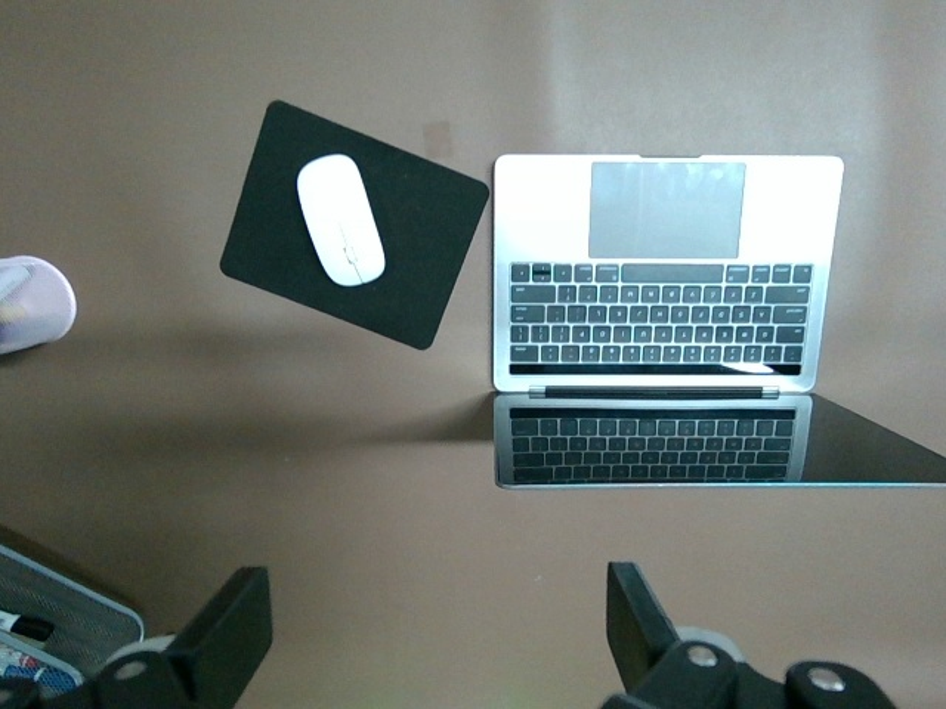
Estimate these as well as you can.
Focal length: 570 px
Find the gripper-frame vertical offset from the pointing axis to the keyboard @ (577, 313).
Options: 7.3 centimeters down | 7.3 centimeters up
7.3 centimeters up
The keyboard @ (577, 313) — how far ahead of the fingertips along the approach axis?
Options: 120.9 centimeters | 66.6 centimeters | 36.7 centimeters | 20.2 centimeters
36.7 centimeters
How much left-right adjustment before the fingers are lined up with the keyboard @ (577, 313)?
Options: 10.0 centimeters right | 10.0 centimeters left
10.0 centimeters right
